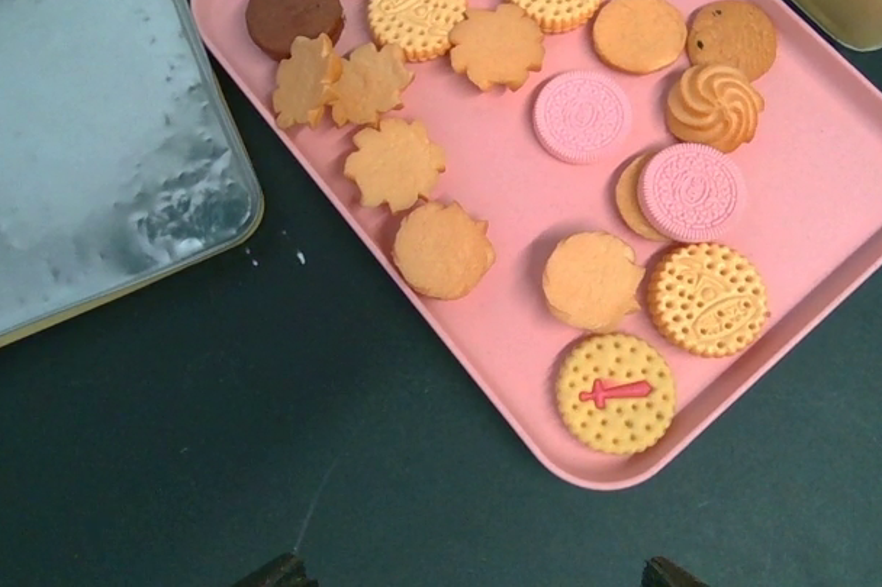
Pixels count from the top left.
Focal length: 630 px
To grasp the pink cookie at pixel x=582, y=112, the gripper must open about 4 cm.
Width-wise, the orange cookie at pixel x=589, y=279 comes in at 4 cm.
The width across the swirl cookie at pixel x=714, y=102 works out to 4 cm.
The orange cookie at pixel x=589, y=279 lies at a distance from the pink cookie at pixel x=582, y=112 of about 8 cm.
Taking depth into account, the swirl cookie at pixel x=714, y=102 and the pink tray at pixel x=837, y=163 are 6 cm apart.
